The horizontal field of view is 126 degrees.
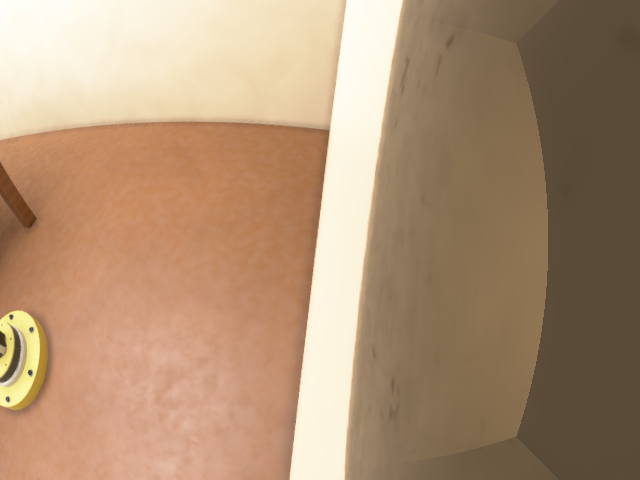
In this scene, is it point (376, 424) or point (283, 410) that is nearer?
point (376, 424)

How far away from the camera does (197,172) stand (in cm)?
117.8

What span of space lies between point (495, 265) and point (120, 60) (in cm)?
184.4

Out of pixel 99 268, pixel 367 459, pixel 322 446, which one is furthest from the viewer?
pixel 99 268

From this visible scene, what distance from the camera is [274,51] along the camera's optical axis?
3.744 feet

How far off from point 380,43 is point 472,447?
0.499 feet

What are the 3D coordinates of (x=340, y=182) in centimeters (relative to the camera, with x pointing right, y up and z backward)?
(0.4, 1.1, -5.6)

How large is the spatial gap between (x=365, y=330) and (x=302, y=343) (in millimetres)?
428

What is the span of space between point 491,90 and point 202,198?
3.649 ft

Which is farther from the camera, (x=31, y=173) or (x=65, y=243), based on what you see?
(x=31, y=173)

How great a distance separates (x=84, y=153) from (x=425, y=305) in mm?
1875

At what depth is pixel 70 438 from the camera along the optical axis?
471mm

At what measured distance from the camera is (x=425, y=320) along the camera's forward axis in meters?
0.19

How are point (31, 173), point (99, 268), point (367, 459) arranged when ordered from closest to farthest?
1. point (367, 459)
2. point (99, 268)
3. point (31, 173)

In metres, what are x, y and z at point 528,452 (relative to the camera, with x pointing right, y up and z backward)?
(0.074, -0.075, -0.064)

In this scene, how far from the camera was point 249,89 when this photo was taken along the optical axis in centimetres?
130.3

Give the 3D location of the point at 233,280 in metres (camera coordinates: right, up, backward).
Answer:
(-0.269, -0.126, -0.872)

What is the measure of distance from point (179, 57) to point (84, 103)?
838 millimetres

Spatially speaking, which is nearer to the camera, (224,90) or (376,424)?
(376,424)

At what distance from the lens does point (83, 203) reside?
101.6 cm

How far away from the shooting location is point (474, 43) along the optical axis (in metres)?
0.14

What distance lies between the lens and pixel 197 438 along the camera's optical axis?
57.0 cm

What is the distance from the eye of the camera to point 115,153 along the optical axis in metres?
1.25
